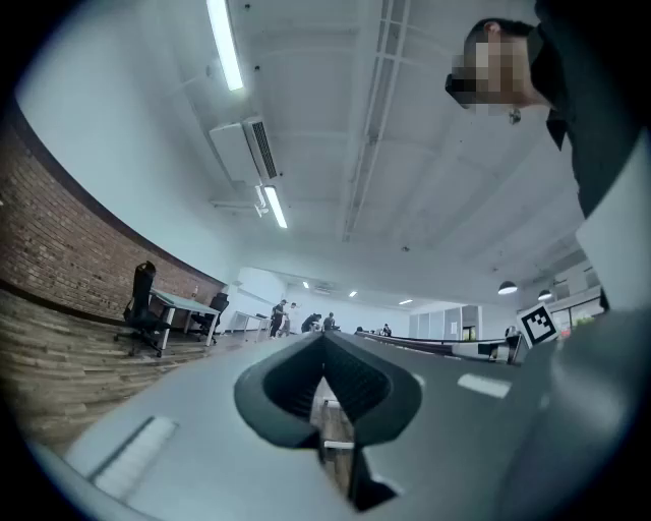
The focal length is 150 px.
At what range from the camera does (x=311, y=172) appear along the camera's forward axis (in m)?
2.348

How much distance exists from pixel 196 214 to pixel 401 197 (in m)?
3.620

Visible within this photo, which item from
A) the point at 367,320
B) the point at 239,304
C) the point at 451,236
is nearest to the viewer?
the point at 451,236

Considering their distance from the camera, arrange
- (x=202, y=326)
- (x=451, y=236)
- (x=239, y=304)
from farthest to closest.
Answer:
(x=239, y=304) → (x=451, y=236) → (x=202, y=326)

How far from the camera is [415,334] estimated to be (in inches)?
168.67

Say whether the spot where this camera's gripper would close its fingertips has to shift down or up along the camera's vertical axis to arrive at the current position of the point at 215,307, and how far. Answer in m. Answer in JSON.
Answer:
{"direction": "down", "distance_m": 0.959}

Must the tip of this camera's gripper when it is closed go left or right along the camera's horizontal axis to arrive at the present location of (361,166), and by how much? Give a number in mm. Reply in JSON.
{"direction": "right", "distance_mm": 600}

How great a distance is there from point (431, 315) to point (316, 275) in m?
4.234

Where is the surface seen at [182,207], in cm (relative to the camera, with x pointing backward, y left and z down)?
(-186.1, 215.9, -80.4)

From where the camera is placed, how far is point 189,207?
199.3 cm

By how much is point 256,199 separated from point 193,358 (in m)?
2.854

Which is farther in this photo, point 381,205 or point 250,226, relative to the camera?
point 250,226

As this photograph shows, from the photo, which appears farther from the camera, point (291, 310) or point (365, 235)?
point (291, 310)

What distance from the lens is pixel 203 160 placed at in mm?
1914

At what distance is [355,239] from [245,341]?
3796mm

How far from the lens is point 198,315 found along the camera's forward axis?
242.3cm

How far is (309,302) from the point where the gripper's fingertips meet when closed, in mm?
5061

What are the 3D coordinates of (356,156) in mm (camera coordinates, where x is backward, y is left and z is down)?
(-1873, -489, -1413)

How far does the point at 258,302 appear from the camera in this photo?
4.713 m

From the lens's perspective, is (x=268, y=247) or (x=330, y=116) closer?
(x=330, y=116)

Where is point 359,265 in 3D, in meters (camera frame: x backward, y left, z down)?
(-3.595, -0.914, 0.158)

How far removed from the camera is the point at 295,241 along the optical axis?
12.680 feet

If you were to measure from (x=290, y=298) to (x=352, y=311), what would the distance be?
2071 millimetres

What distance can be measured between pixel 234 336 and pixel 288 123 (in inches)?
181.08

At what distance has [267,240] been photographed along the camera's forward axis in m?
3.879

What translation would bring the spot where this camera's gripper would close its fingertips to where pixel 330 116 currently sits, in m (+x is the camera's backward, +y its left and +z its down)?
(-1.408, -0.105, -1.826)

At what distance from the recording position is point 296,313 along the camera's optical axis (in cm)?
482.9
